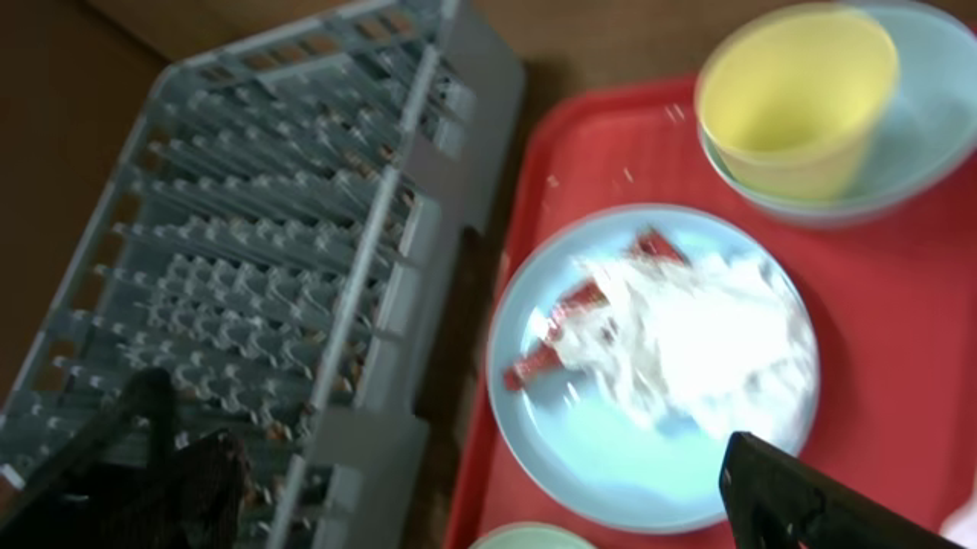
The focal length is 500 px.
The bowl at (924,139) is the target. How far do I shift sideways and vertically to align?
223 mm to the right / 30 mm up
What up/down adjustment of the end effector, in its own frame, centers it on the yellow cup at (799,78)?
58 mm up
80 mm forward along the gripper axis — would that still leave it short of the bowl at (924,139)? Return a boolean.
True
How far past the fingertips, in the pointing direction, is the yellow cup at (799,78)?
187 mm
